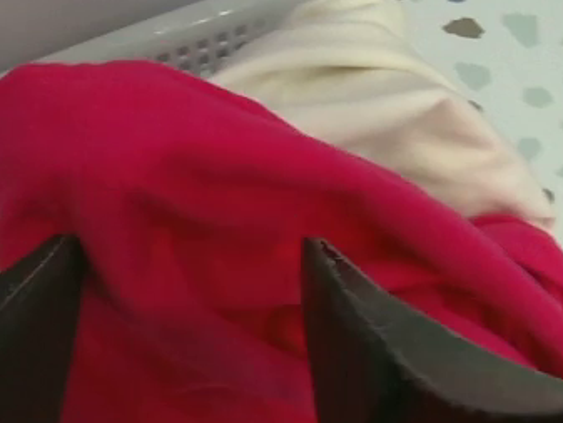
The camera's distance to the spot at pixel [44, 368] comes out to 11.6cm.
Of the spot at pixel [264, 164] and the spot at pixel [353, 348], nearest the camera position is the spot at pixel [353, 348].
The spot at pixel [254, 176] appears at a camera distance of 14.5cm.
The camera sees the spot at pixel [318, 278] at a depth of 12.7cm.
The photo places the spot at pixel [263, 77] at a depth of 24.4cm.
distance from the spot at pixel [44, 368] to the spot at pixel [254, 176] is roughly 5.9cm
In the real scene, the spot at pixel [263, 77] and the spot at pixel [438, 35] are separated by 22.9cm, point to point.
